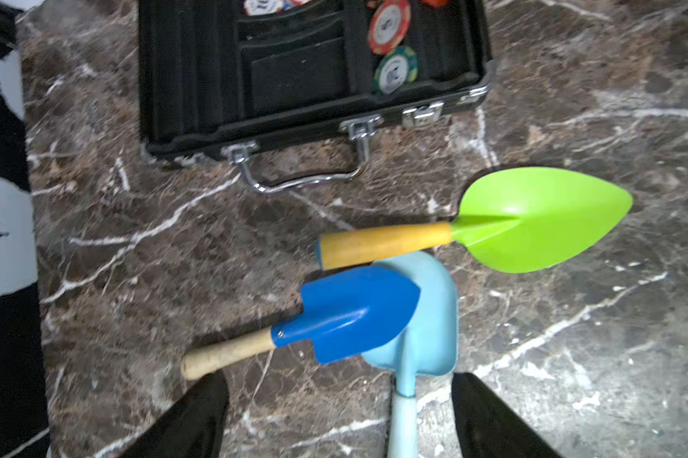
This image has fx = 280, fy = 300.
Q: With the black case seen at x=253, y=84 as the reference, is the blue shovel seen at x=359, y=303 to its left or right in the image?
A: Right.
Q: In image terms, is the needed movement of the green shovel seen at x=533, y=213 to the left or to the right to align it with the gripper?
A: Left.
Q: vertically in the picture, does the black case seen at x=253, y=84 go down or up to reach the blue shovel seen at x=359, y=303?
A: Down.
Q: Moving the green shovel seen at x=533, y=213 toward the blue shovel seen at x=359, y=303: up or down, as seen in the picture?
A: Down.
